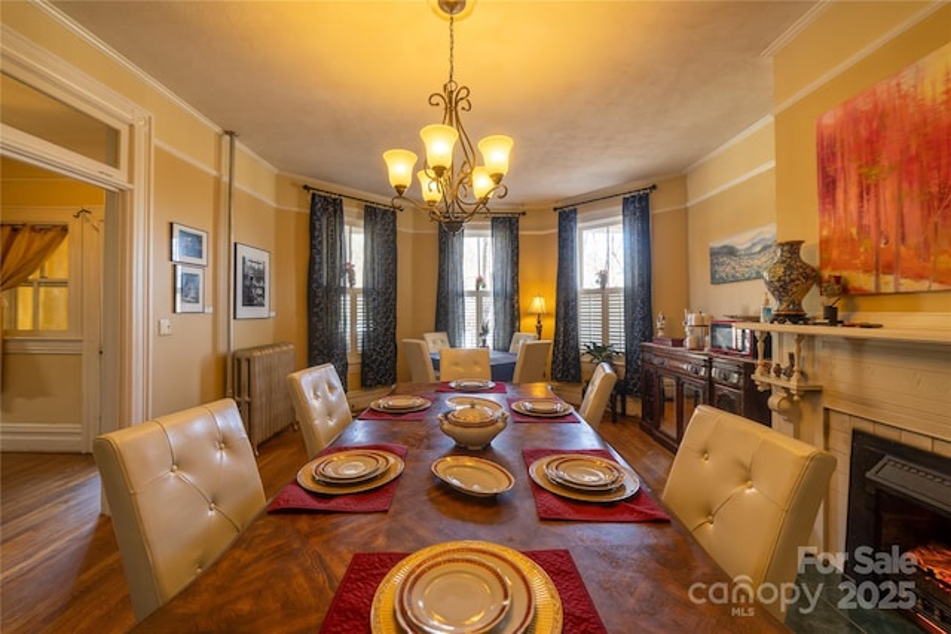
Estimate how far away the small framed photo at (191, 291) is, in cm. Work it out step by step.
Endpoints: (188, 265), (189, 313)
Physical span ~ 37.1 cm
Span in pixels = sqrt((189 - 188)**2 + (313 - 265)**2) = 48 px
Focal length ~ 380 px
Depth = focal length * physical span / span in pixels = 380 * 37.1 / 48 = 293.7 cm
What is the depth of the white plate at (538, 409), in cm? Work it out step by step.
Endpoints: (511, 408), (573, 409)
Physical span ~ 31.2 cm
Span in pixels = sqrt((573 - 511)**2 + (409 - 408)**2) = 62 px
Depth = focal length * physical span / span in pixels = 380 * 31.2 / 62 = 191.2 cm
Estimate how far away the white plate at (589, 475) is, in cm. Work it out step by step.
Endpoints: (544, 468), (624, 477)
Physical span ~ 24.7 cm
Span in pixels = sqrt((624 - 544)**2 + (477 - 468)**2) = 81 px
Depth = focal length * physical span / span in pixels = 380 * 24.7 / 81 = 115.9 cm
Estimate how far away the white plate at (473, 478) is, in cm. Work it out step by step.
Endpoints: (431, 465), (512, 486)
Physical span ~ 25.8 cm
Span in pixels = sqrt((512 - 431)**2 + (486 - 465)**2) = 84 px
Depth = focal length * physical span / span in pixels = 380 * 25.8 / 84 = 116.7 cm
